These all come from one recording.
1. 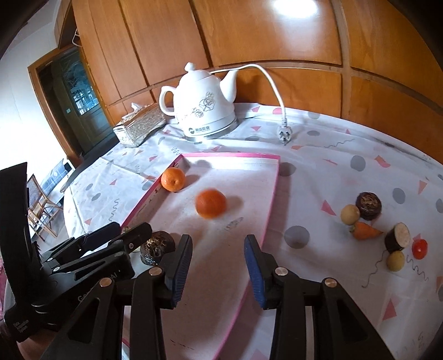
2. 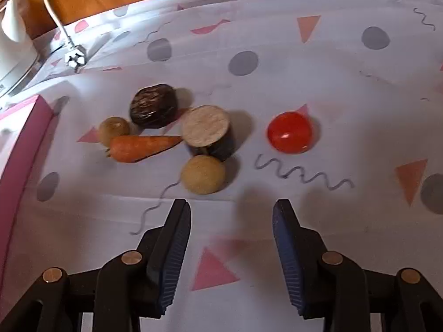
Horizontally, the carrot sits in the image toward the left.
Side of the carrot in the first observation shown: right.
